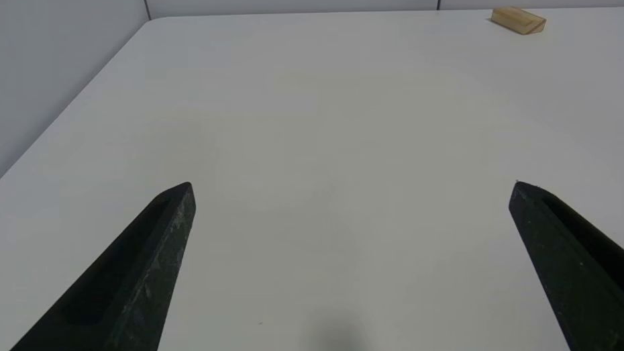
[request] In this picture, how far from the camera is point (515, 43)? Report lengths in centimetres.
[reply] About 51.5cm
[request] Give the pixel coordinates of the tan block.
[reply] (518, 20)
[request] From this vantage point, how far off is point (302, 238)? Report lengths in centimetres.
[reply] About 29.0cm
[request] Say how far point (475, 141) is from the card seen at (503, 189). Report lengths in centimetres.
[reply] Not visible
